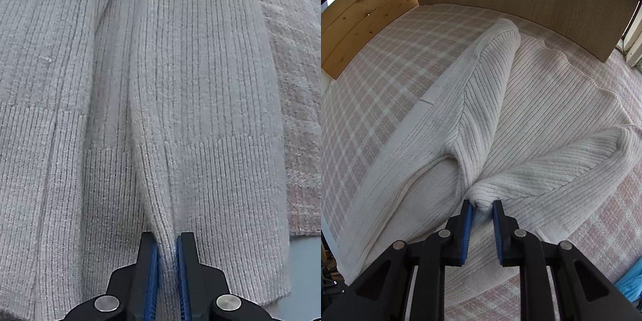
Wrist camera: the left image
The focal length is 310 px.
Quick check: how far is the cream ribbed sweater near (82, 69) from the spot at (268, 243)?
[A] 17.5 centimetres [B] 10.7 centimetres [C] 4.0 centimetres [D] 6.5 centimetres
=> B
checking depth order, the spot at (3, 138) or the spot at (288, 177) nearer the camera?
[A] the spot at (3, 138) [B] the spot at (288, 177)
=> A
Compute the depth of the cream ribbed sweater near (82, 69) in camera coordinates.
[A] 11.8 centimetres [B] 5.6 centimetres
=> A
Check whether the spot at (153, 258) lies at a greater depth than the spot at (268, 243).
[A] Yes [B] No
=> B
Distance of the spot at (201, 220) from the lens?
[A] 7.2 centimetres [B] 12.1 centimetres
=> B
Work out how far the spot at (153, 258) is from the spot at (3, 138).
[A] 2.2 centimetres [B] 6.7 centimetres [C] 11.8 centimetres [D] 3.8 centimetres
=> B
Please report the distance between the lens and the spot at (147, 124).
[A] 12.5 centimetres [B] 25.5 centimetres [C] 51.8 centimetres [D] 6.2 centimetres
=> A
